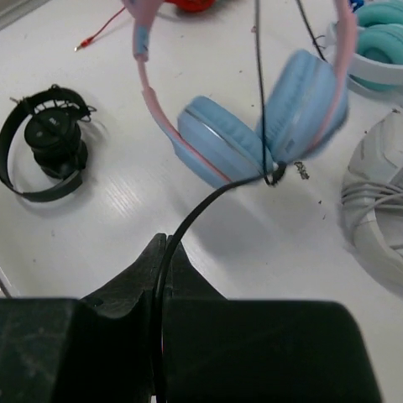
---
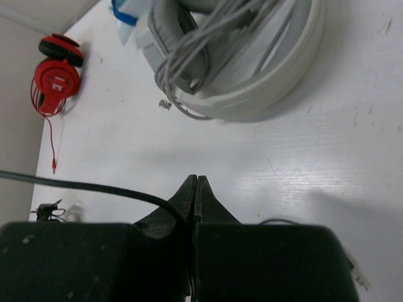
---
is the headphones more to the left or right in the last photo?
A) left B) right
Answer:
A) left
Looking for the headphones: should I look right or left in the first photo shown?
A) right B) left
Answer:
B) left
